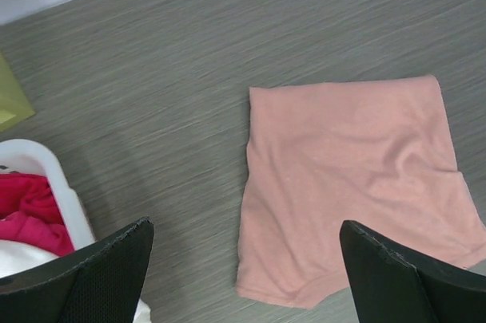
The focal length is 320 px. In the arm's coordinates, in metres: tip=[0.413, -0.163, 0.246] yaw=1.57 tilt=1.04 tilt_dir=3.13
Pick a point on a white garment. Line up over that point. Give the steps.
White garment: pixel (18, 257)
Where the gripper would land: (248, 234)
Offset right in the image: about -0.182 m
Offset up in the image: about -0.020 m
Image right, in the arm's axes = (cos(yaw), sin(yaw)) = (cos(1.57), sin(1.57)) = (0.001, 1.000)
Image up, in the arm's axes = (-sin(yaw), cos(yaw)) = (-1.000, 0.001)
Move = offset right * image right + offset up * image up = -0.182 * (0.001, 1.000) + (-0.020) * (-1.000, 0.001) = (0.020, -0.182) m
Target = tip + move = (0.413, -0.163) + (0.020, -0.182) = (0.433, -0.345) m
Length of the move = sqrt(0.020^2 + (-0.182)^2) = 0.183 m
Lined up before the move (within 0.02 m)? 0.183 >= 0.02, so no
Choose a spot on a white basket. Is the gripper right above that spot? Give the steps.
White basket: pixel (24, 155)
Where the gripper would land: (248, 234)
Offset right in the image: about -0.198 m
Offset up in the image: about 0.067 m
Image right, in the arm's axes = (cos(yaw), sin(yaw)) = (cos(1.57), sin(1.57)) = (0.001, 1.000)
Image up, in the arm's axes = (-sin(yaw), cos(yaw)) = (-1.000, 0.001)
Move = offset right * image right + offset up * image up = -0.198 * (0.001, 1.000) + 0.067 * (-1.000, 0.001) = (-0.067, -0.198) m
Target = tip + move = (0.413, -0.163) + (-0.067, -0.198) = (0.346, -0.361) m
Length of the move = sqrt((-0.067)^2 + (-0.198)^2) = 0.209 m
Lined up (within 0.02 m)? 0.209 >= 0.02, so no
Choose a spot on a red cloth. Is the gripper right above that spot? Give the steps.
Red cloth: pixel (33, 222)
Where the gripper would land: (248, 234)
Offset right in the image: about -0.193 m
Offset up in the image: about 0.010 m
Image right, in the arm's axes = (cos(yaw), sin(yaw)) = (cos(1.57), sin(1.57)) = (0.001, 1.000)
Image up, in the arm's axes = (-sin(yaw), cos(yaw)) = (-1.000, 0.001)
Move = offset right * image right + offset up * image up = -0.193 * (0.001, 1.000) + 0.010 * (-1.000, 0.001) = (-0.010, -0.193) m
Target = tip + move = (0.413, -0.163) + (-0.010, -0.193) = (0.403, -0.356) m
Length of the move = sqrt((-0.010)^2 + (-0.193)^2) = 0.193 m
Lined up (within 0.02 m)? 0.193 >= 0.02, so no
